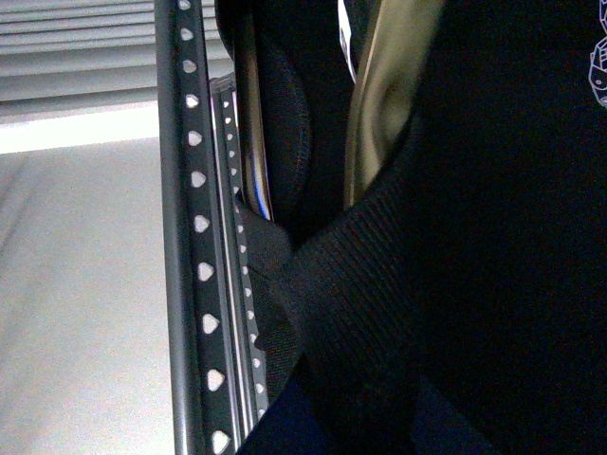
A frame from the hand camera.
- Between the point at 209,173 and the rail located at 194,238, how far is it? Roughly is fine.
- About 8 centimeters.
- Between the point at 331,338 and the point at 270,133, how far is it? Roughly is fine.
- About 10 centimeters.
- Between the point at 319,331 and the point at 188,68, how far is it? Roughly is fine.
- About 49 centimeters.
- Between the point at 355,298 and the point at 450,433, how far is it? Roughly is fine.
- About 3 centimeters.
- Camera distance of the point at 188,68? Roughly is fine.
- About 48 centimeters.
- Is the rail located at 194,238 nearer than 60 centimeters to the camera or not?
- Yes.
